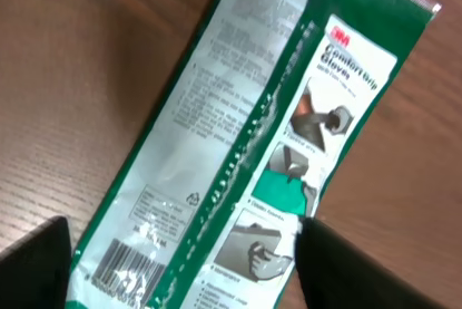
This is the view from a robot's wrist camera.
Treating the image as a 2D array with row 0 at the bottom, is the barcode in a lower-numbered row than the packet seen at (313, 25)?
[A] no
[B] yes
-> B
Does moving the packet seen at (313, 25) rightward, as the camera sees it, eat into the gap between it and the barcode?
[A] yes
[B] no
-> B
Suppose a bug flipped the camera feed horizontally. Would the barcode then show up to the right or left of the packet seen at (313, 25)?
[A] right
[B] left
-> A
